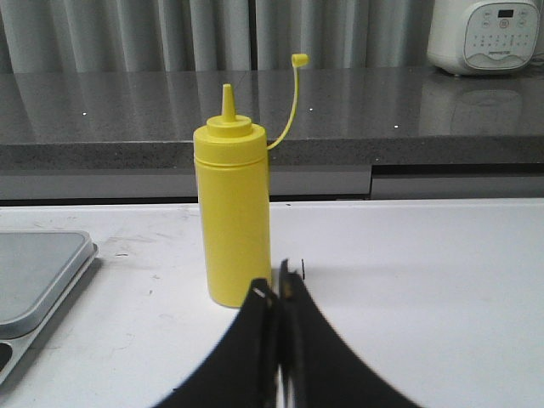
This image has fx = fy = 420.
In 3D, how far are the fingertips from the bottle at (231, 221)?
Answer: Around 238 millimeters to the bottle at (231, 221).
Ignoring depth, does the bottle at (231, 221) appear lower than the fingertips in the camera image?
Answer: No.
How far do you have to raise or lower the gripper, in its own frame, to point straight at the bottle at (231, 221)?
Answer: It's 74 millimeters down.
